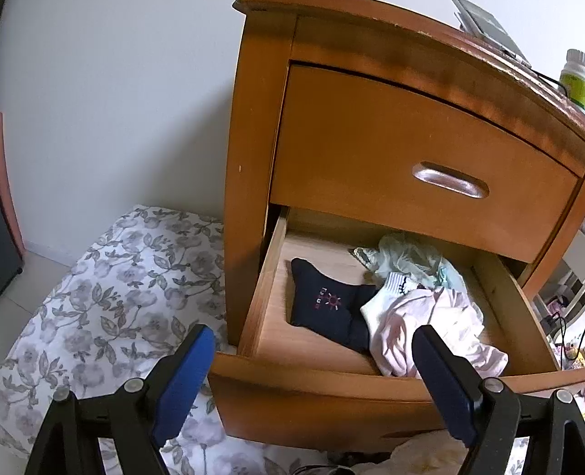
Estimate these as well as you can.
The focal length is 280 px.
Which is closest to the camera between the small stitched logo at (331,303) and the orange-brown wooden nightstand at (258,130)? the orange-brown wooden nightstand
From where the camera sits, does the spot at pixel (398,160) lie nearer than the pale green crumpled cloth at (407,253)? yes
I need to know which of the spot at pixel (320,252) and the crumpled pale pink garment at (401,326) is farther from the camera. the spot at pixel (320,252)
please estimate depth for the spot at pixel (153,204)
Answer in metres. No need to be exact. 0.79 m
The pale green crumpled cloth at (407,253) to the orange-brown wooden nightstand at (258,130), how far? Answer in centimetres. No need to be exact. 28 cm
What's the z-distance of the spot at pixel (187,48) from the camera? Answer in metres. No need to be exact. 0.53 m
